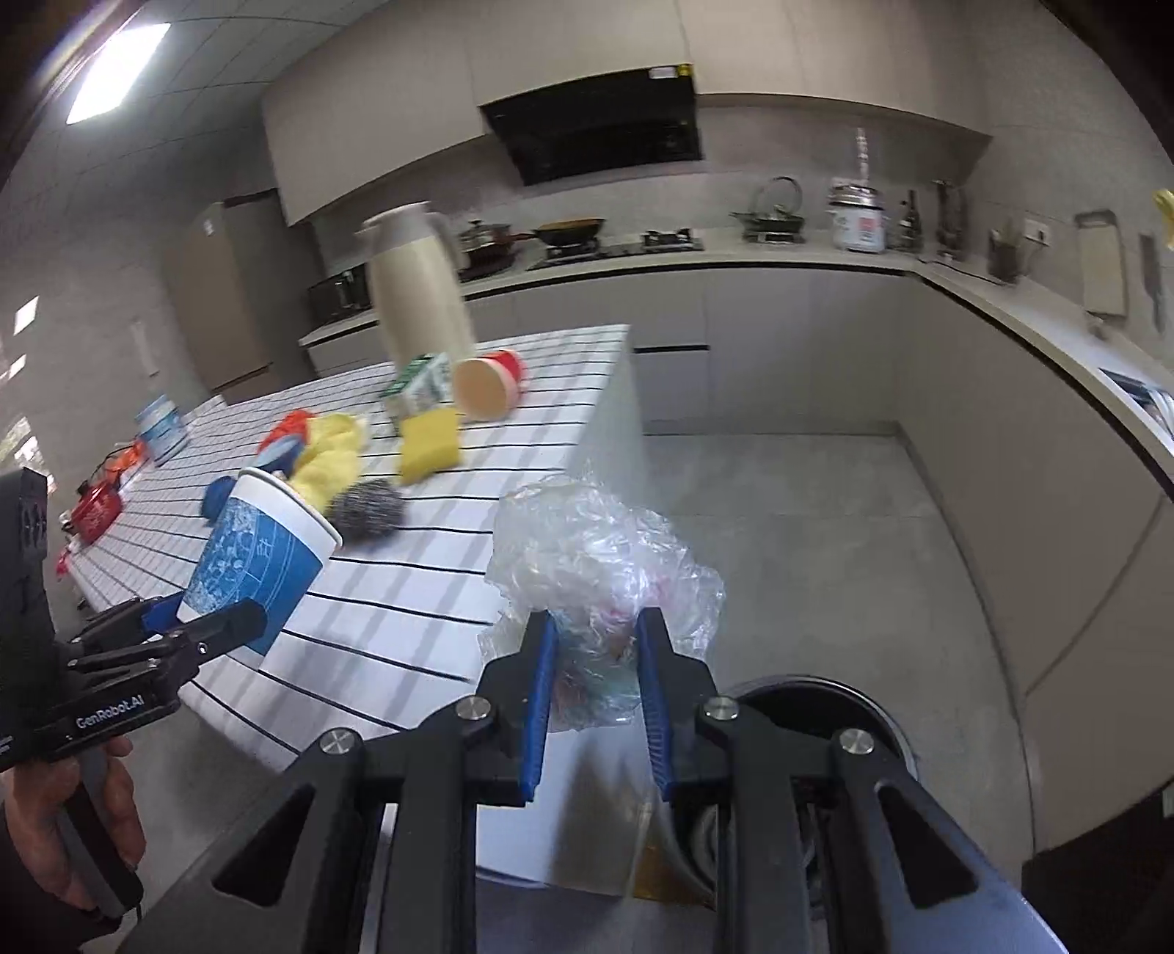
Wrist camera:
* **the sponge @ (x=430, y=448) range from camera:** 39.0 cm
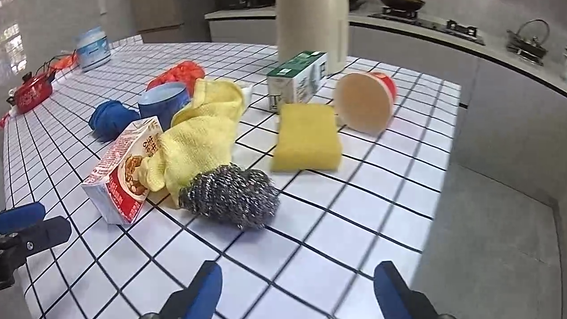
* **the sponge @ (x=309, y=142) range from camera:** 25.4 cm
